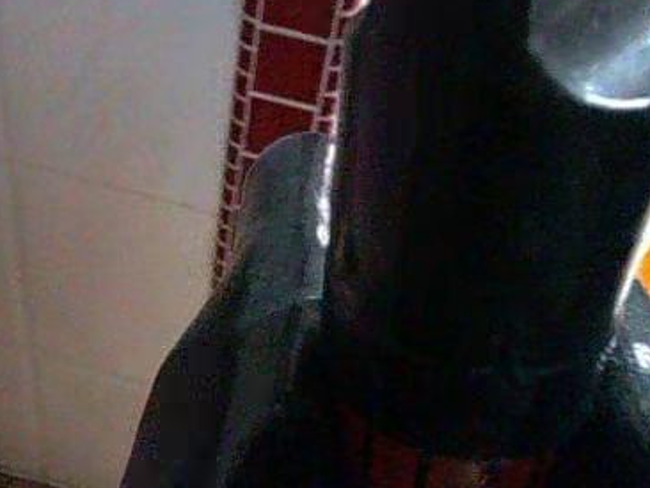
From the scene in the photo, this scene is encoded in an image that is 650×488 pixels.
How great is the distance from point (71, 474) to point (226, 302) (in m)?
0.898

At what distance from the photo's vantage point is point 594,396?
2.41 inches

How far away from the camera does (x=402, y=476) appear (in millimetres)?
63

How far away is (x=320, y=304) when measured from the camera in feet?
0.212

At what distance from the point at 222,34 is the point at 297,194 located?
0.396 metres

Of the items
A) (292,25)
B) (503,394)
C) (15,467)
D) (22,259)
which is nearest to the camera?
(503,394)

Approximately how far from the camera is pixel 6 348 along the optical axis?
0.736m

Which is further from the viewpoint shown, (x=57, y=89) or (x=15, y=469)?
(x=15, y=469)

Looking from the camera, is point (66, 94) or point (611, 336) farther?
point (66, 94)

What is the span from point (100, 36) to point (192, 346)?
0.454m

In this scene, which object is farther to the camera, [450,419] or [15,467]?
[15,467]

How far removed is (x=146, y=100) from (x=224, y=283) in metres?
0.452

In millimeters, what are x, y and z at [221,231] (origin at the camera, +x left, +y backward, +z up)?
(79, -558, 11)

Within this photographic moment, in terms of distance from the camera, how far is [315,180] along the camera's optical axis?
0.081 metres

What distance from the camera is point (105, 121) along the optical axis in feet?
1.699

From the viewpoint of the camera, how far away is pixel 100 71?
490 mm

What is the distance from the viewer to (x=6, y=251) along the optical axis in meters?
0.633

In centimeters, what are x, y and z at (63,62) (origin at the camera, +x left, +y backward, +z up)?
(17.9, -49.3, 12.5)

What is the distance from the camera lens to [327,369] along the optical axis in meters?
0.063

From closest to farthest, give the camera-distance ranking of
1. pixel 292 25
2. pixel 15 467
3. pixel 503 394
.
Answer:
1. pixel 503 394
2. pixel 292 25
3. pixel 15 467

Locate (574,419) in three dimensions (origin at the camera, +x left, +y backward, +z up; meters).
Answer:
(-0.021, -0.061, -0.015)
